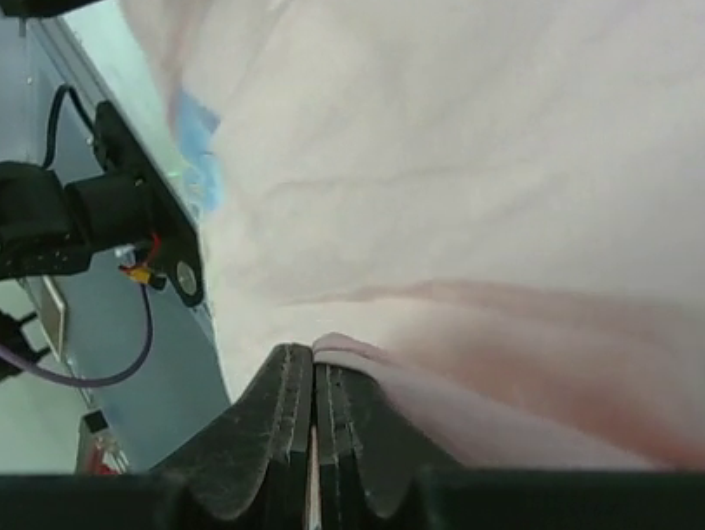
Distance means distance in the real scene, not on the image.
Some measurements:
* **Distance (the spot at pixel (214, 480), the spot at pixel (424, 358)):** 173 mm.
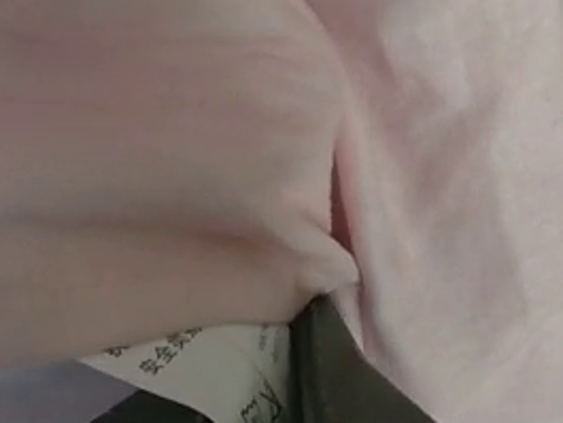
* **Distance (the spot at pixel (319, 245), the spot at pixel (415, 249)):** 20 mm.
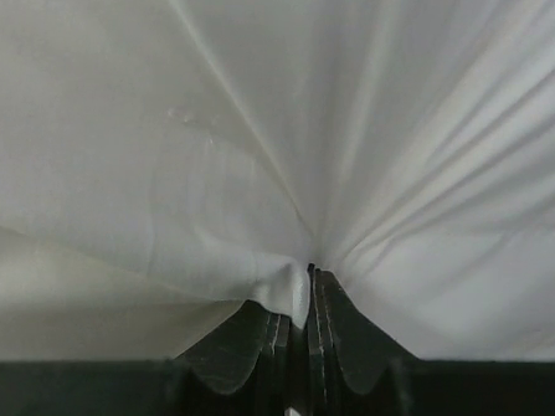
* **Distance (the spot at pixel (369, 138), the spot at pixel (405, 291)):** 55 mm.
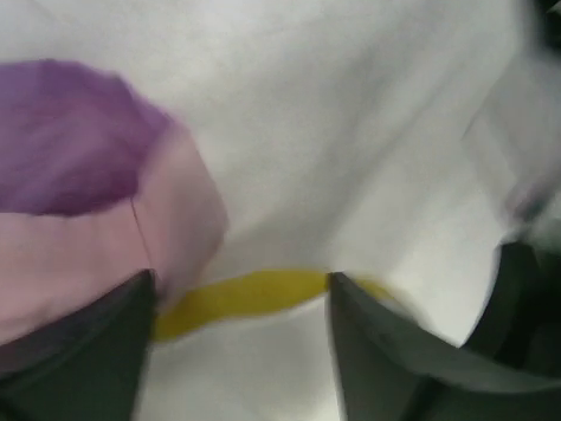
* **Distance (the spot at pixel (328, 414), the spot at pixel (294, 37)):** 239 mm.
